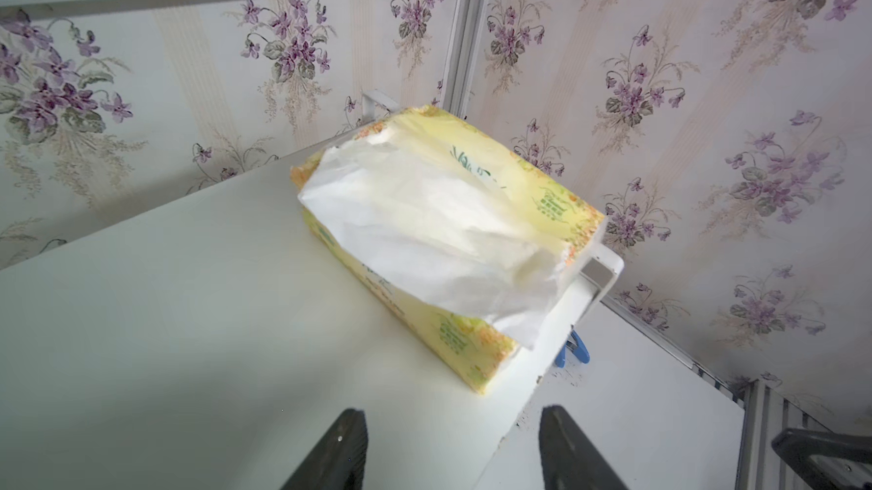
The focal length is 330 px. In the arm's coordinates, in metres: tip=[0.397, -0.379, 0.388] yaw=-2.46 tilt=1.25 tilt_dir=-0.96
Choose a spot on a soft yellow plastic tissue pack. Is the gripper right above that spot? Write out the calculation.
Soft yellow plastic tissue pack: pixel (450, 235)
Spot straight below the gripper: (433, 459)
Error right in the image: about -0.005 m (measured in the arm's xy plane; from this camera angle, the point appears right of the landing spot)
Error up in the image: about 0.059 m
Image right, in the arm's axes = (cos(yaw), sin(yaw)) = (cos(-2.46), sin(-2.46)) = (-0.777, -0.630)
Image up, in the arm's axes = (-sin(yaw), cos(yaw)) = (0.630, -0.777)
Move = error right * image right + error up * image up = -0.005 * (-0.777, -0.630) + 0.059 * (0.630, -0.777) = (0.041, -0.043) m
Target = tip + move = (0.397, -0.379) + (0.041, -0.043) = (0.438, -0.422) m
Length of the move = sqrt(0.041^2 + (-0.043)^2) = 0.059 m
Lined up (within 0.02 m)? 0.059 >= 0.02, so no
